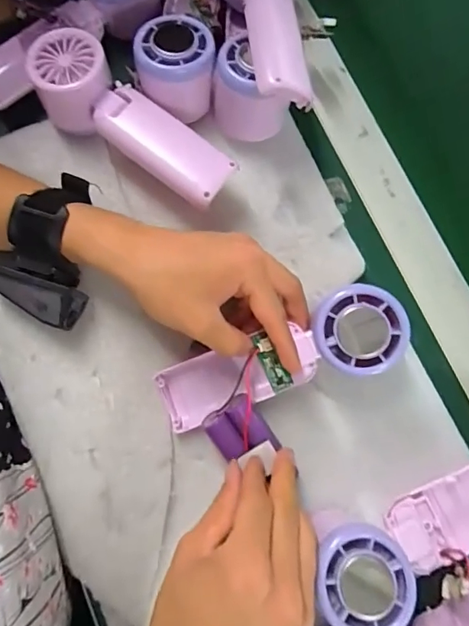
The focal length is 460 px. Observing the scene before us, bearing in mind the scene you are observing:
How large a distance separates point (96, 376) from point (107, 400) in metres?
0.019

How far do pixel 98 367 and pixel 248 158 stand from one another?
19.2 centimetres

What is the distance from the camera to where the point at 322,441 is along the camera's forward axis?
340mm

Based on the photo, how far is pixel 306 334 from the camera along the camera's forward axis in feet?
1.036

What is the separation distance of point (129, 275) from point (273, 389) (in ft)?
0.409

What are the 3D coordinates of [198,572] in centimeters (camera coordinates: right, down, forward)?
(-2.0, 12.8, 24.6)

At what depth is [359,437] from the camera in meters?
0.342

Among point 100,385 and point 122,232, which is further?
point 100,385

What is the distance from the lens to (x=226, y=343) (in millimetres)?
292

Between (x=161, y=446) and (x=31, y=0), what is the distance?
0.355 m

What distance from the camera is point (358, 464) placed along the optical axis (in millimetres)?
340

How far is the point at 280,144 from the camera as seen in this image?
13.53 inches

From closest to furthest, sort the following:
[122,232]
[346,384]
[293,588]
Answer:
1. [293,588]
2. [122,232]
3. [346,384]

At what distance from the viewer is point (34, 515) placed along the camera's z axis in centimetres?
28.9

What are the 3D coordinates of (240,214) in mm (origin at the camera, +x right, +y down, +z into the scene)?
(3, -78, 350)

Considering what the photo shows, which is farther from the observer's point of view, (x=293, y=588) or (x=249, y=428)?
(x=249, y=428)

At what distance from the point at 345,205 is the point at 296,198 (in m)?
0.043

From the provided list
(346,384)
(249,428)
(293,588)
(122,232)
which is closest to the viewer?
(293,588)

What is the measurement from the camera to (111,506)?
31.4 cm

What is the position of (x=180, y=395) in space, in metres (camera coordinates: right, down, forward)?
(-0.040, 0.055, 0.330)

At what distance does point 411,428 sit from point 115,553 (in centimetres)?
21.7

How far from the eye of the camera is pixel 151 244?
27.5cm

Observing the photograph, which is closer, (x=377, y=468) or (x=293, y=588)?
(x=293, y=588)
